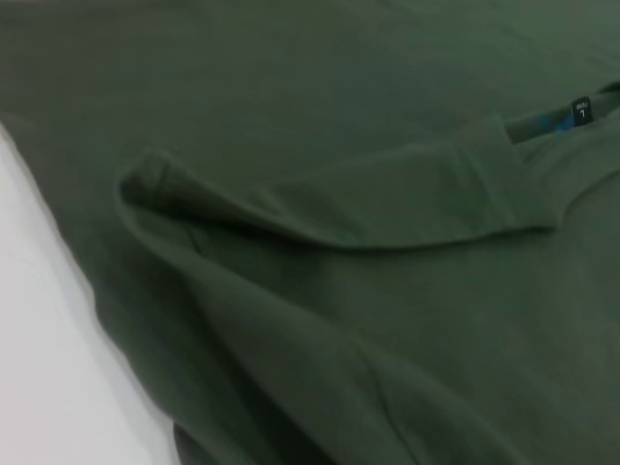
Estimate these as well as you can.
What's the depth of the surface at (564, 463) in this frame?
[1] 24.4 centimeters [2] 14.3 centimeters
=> 1
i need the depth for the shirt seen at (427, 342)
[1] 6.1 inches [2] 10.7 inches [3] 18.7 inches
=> 2
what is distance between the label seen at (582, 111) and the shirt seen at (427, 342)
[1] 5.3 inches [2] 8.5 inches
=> 2
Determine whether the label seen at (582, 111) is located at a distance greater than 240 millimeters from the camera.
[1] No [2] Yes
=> 2
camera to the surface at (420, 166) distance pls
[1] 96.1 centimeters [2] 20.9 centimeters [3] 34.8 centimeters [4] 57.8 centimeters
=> 3
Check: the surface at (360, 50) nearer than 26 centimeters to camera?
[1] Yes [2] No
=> 2
